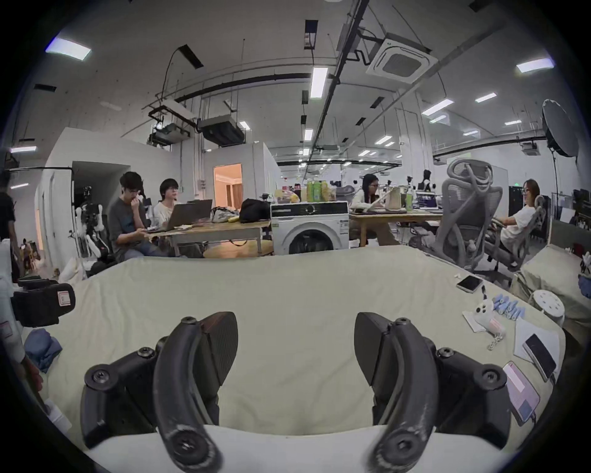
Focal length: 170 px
1. distance from camera to the point at <160, 148>, in feet?
approximately 13.7 feet
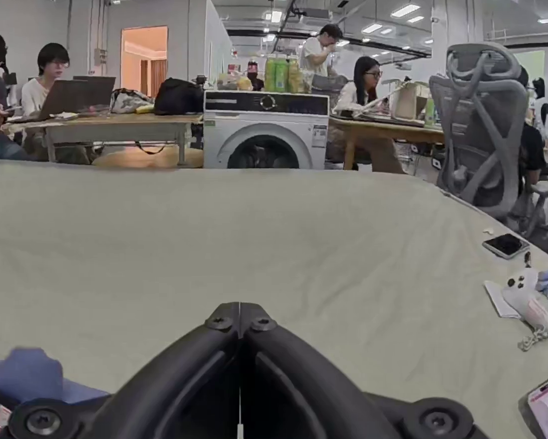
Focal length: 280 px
2. distance from camera to the point at <479, 86>, in feet?
approximately 2.8 feet
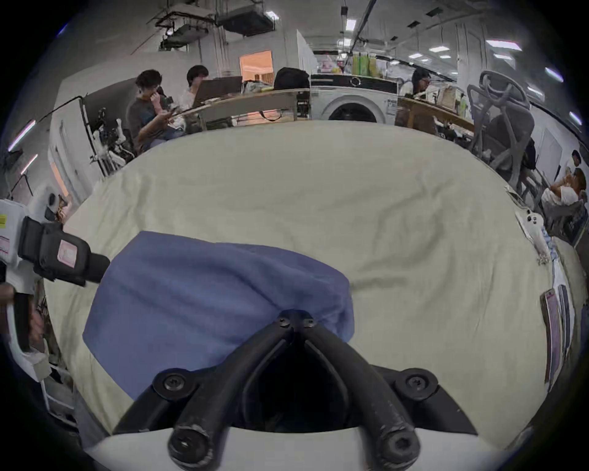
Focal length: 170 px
3. distance from camera to the point at <373, 95>, in feet?
approximately 2.6 feet
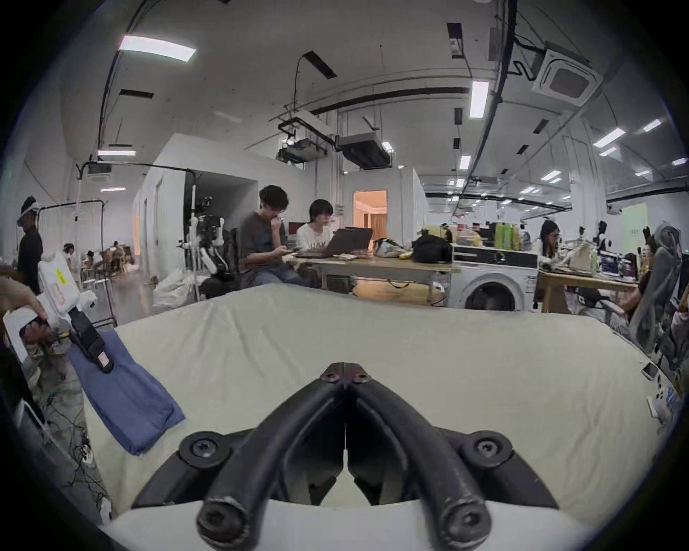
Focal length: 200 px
4. distance from camera to the point at <169, 208>, in feet?
approximately 8.6 feet
